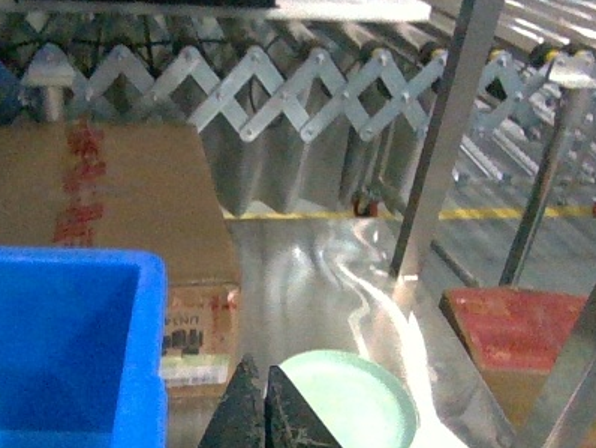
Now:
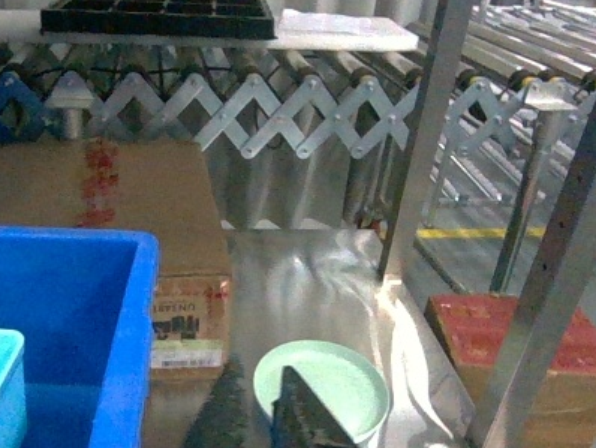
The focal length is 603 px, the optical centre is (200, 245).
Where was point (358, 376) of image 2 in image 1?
[380, 391]
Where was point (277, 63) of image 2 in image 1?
[275, 34]
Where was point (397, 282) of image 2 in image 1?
[412, 278]
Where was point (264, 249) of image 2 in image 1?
[263, 241]
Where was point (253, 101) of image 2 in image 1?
[254, 77]
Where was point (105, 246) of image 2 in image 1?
[99, 271]
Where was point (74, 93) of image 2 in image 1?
[53, 69]
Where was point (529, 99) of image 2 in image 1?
[553, 76]
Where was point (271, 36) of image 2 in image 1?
[272, 5]
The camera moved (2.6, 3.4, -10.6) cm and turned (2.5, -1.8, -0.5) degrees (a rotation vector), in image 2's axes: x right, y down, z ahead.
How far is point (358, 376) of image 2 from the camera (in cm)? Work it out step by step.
In image 1: (380, 391)
Lens distortion: small
Corrected for the turn = (380, 391) rotated by (-2.5, 1.8, 0.5) degrees = (402, 422)
Parallax in y = 422 − 376 = 46 px
Pixels from centre = 422 − 245 = 177 px
Depth = (focal length × move down − pixels from centre × move ahead) ÷ parallax = (603 × 3.4 − 177 × (-10.6)) ÷ 46 = (2050.2 − (-1876.2)) ÷ 46 = 3926.4 ÷ 46 = 85.4 cm
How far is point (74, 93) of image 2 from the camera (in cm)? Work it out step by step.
In image 1: (53, 69)
Lens distortion: small
Corrected for the turn = (53, 69) rotated by (-2.5, 1.8, 0.5) degrees = (76, 97)
Parallax in y = 97 − 93 = 4 px, too small to triangulate
Depth by eye ≈ 109.2 cm
